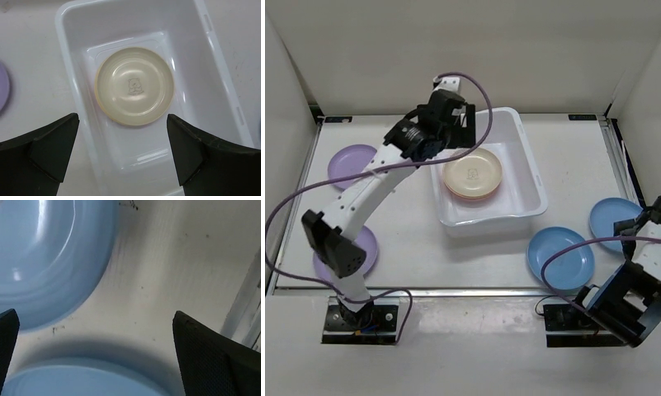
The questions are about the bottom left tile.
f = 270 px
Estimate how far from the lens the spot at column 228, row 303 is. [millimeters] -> That's 198 millimeters.
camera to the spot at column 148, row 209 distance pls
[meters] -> Around 0.17 meters.
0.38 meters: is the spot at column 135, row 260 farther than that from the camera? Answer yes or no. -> No.
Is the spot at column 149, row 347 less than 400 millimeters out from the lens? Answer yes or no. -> Yes.
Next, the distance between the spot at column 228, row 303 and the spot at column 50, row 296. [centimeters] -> I'd say 13 centimeters.
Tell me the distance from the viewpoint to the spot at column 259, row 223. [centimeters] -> Looks like 17 centimeters.
